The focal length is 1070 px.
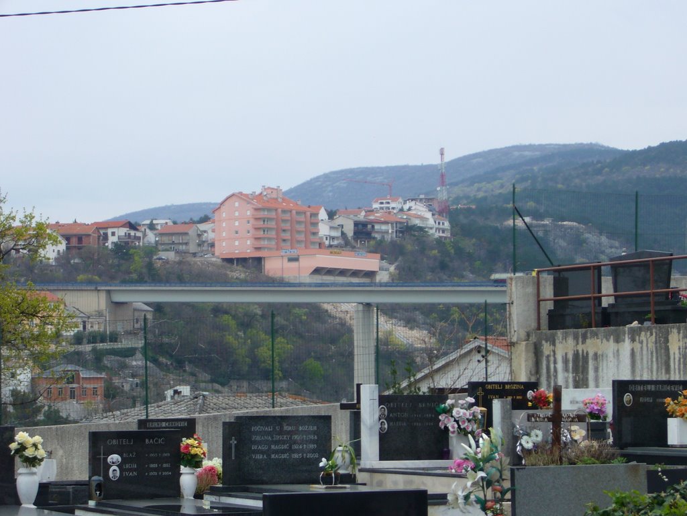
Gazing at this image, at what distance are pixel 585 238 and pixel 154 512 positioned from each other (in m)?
15.6

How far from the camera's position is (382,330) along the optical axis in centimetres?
2606

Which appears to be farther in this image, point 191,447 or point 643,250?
point 643,250

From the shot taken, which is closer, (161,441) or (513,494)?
(513,494)

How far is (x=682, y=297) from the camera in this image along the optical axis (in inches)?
808

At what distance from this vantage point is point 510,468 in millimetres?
8789

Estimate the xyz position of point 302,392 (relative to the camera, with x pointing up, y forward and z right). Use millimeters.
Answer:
(-3251, 25859, -981)

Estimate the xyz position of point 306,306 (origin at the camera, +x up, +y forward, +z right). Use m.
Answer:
(-3.27, 72.88, -2.49)

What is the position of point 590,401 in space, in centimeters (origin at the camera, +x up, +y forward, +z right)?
(-195, 1455, 336)

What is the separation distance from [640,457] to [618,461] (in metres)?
1.70

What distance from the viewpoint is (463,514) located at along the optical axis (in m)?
8.90

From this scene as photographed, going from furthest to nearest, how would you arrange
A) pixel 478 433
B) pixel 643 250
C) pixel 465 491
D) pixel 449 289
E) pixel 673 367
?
pixel 449 289 > pixel 643 250 > pixel 673 367 > pixel 478 433 > pixel 465 491

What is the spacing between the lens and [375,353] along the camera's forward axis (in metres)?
25.3

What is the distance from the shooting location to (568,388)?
2006 cm

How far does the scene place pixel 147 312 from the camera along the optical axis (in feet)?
242

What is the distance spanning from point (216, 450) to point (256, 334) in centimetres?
557

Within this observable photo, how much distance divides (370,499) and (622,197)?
19.2 metres

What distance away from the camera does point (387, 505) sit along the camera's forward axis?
7336mm

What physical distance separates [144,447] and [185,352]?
11712 millimetres

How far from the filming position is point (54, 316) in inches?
1040

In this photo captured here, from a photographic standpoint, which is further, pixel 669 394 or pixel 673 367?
pixel 673 367

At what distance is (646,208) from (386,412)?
1255cm

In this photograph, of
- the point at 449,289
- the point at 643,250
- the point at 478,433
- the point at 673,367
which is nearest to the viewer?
the point at 478,433
